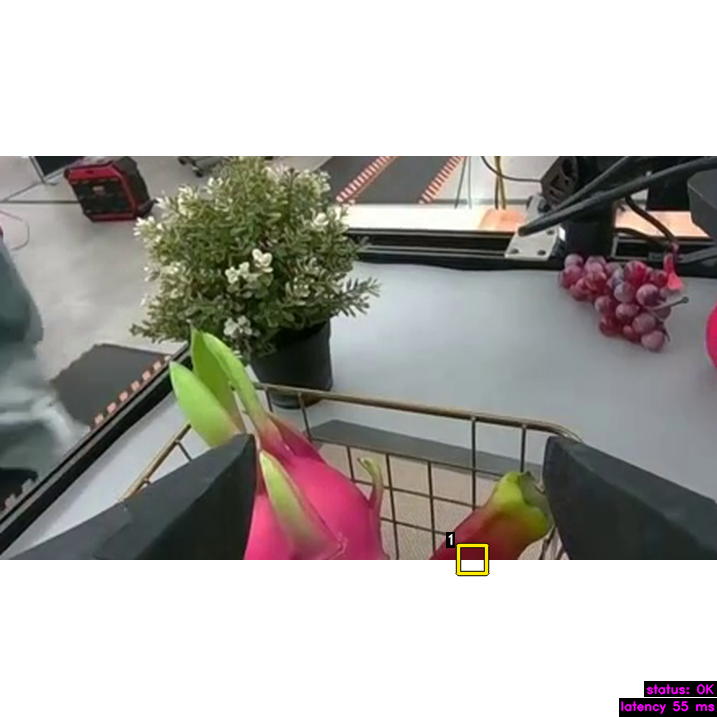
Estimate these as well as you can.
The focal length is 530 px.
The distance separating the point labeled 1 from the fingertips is 180 millimeters.
